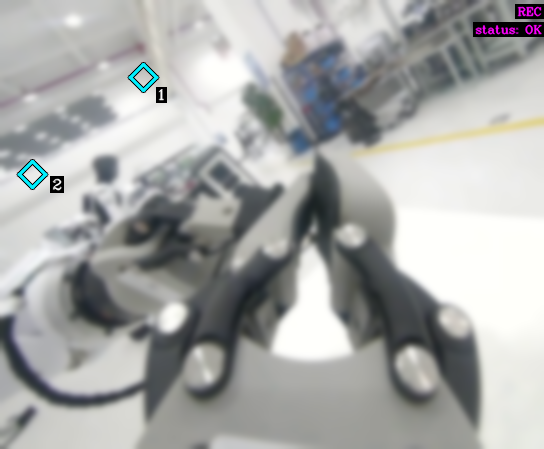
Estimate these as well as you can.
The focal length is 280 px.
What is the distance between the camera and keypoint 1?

Approx. 6.12 m.

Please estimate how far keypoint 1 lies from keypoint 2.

Approx. 2.72 m.

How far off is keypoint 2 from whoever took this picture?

Approx. 5.69 m.

